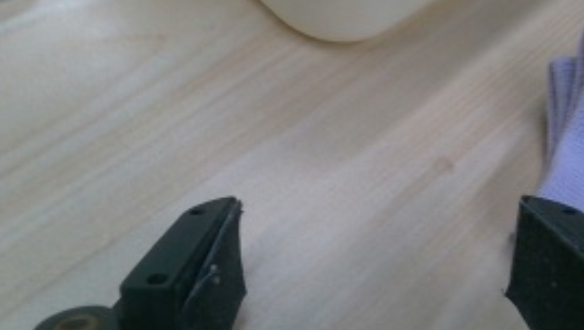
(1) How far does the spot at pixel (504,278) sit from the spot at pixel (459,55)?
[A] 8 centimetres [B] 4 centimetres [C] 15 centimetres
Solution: A
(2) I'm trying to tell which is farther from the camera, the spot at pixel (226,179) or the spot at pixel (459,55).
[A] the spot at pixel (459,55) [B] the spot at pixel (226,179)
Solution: A
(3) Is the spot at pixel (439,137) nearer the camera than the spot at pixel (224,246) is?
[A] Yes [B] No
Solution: B
